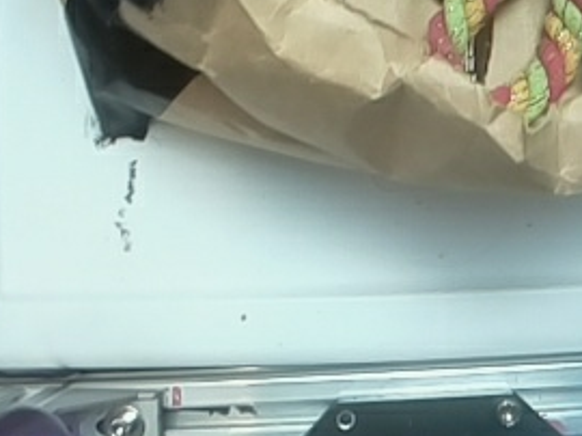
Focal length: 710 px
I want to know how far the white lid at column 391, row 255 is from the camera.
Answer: It's roughly 27.7 cm from the lens.
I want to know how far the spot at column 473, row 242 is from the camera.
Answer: It's roughly 27.5 cm from the lens.
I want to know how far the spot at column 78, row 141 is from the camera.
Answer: It's roughly 28.9 cm from the lens.
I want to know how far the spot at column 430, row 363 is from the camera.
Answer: It's roughly 27.6 cm from the lens.
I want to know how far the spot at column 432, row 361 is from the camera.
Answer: It's roughly 27.6 cm from the lens.
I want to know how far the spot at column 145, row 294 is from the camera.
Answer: It's roughly 28.5 cm from the lens.
